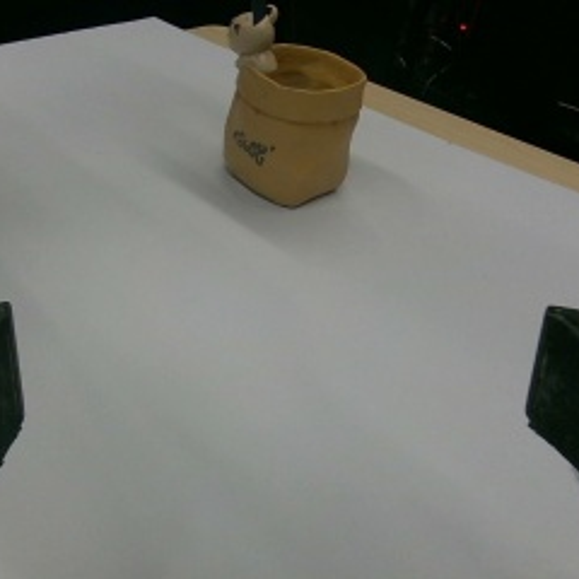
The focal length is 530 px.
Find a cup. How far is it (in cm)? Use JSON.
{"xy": [293, 119], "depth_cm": 29.3}
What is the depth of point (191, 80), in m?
0.49
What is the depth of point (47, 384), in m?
0.23
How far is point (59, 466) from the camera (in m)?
0.20
